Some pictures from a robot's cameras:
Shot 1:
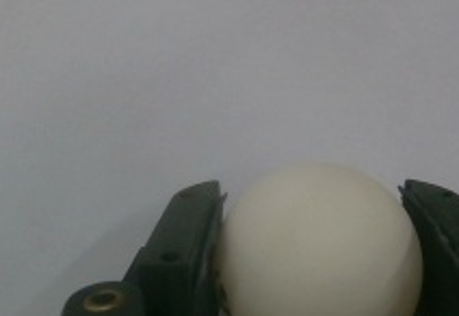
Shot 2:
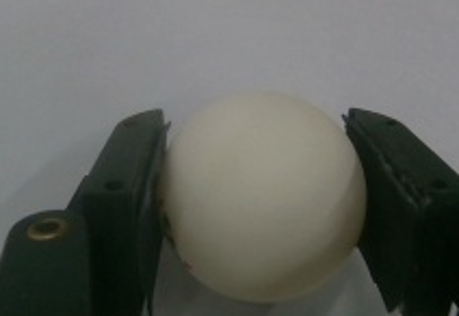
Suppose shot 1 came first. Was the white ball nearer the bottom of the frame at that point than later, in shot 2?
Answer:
yes
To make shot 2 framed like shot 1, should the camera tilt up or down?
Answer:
up
